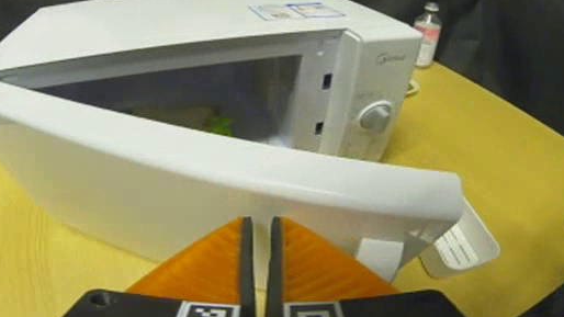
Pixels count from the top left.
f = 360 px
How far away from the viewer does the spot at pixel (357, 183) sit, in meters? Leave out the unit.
0.150
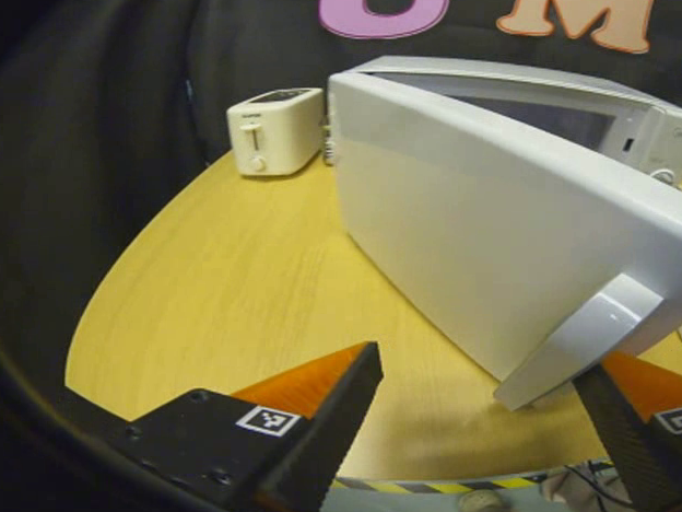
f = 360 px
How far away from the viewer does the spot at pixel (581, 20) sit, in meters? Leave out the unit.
0.408
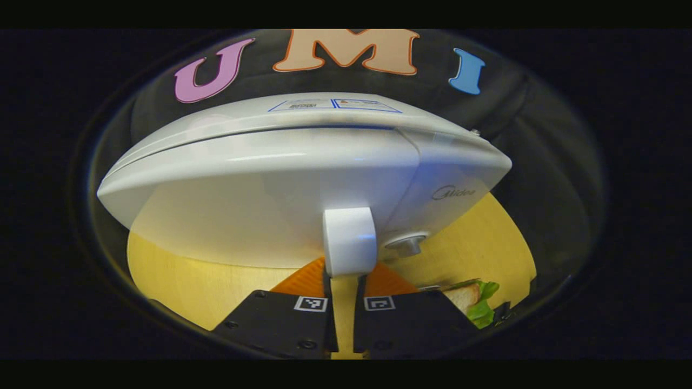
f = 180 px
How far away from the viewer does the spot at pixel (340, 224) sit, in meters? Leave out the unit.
0.081
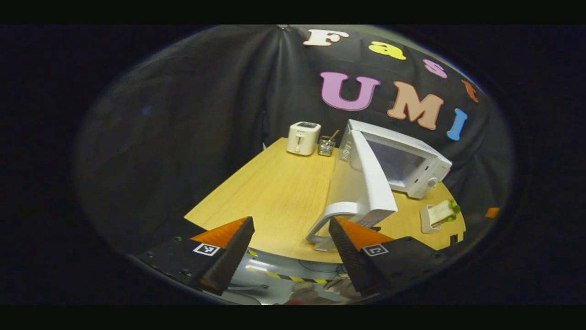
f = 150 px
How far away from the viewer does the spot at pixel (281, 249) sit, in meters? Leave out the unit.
0.289
